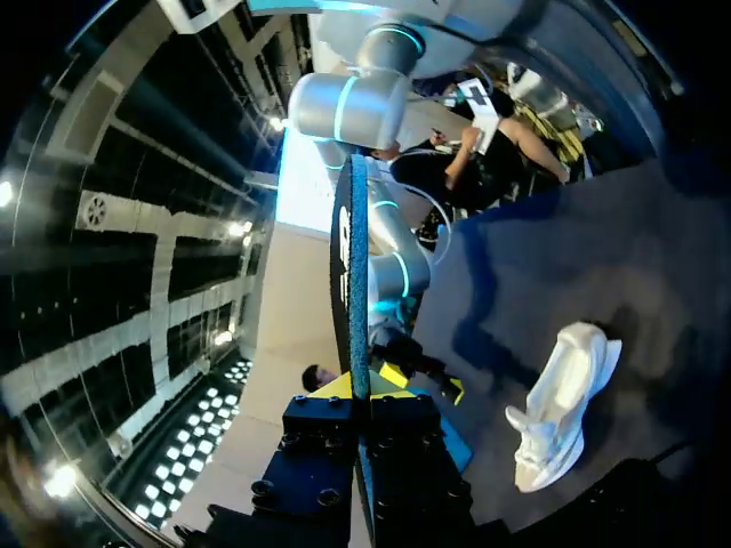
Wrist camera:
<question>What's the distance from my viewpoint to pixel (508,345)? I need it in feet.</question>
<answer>Roughly 1.5 feet</answer>
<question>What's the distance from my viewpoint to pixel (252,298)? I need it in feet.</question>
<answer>Roughly 19.0 feet</answer>
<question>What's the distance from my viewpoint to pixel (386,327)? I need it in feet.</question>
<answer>Roughly 1.4 feet</answer>
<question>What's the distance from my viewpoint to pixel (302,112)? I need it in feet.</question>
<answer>Roughly 1.0 feet</answer>
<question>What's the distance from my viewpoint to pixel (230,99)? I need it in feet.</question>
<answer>Roughly 10.7 feet</answer>
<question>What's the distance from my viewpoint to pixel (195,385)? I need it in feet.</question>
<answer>Roughly 14.4 feet</answer>
